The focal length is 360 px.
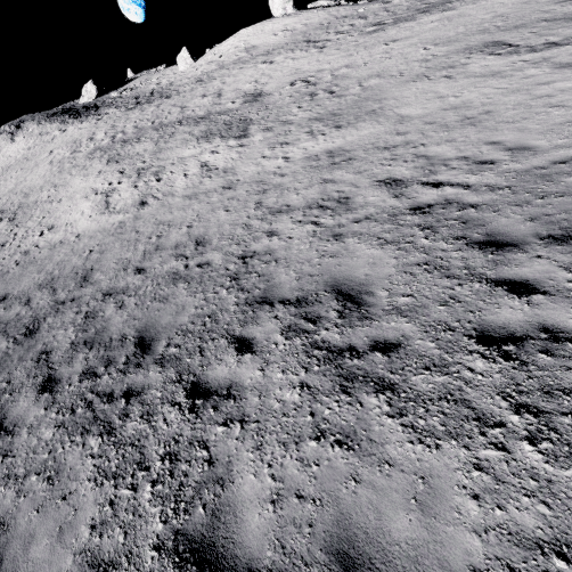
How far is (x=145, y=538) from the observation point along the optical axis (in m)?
3.95

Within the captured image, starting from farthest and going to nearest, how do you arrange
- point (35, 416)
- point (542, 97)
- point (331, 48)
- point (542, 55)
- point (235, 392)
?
1. point (331, 48)
2. point (542, 55)
3. point (542, 97)
4. point (35, 416)
5. point (235, 392)

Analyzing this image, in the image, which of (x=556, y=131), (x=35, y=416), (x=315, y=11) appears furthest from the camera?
(x=315, y=11)

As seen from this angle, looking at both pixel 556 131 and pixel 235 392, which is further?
pixel 556 131

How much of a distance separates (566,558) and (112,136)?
35639 millimetres

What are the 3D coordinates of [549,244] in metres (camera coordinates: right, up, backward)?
(3.94, 0.63, -5.47)

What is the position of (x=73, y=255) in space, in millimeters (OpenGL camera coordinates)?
(-8013, 1152, -13629)

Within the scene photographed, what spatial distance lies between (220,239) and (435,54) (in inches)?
557

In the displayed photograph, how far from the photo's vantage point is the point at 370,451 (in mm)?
3860

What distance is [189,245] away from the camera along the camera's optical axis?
10.7 meters

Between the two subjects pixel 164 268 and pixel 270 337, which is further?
pixel 164 268

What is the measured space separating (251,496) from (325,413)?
47.6 inches

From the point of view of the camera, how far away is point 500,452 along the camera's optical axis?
11.2ft

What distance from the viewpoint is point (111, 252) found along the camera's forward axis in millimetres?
12569

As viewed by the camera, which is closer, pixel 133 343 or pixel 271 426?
pixel 271 426

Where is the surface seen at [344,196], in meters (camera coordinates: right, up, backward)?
(1.54, 2.37, -9.59)

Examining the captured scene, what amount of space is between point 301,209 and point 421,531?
8007 millimetres

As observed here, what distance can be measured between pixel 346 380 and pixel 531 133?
7974 millimetres

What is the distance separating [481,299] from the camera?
16.6 feet

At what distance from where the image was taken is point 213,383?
18.2 feet

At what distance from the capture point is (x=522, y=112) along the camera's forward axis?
967 cm

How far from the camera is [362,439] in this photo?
400 centimetres

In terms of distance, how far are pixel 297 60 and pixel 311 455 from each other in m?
29.7
